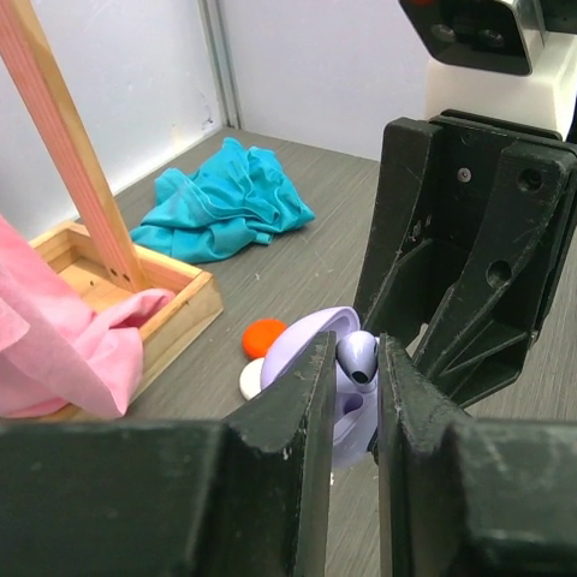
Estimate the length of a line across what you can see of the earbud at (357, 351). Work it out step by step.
Actual size: about 1.9 cm
Endpoints: (357, 331), (357, 388)
Apparent size = 388 - 331 = 57 px
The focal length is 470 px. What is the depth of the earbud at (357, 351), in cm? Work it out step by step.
Depth = focal length * actual size / apparent size = 470 * 1.9 / 57 = 15.7 cm
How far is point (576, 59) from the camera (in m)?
0.16
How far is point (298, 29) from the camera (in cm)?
75.7
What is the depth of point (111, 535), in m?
0.03
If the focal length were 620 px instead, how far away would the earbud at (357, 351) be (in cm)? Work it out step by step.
Depth = focal length * actual size / apparent size = 620 * 1.9 / 57 = 20.7 cm
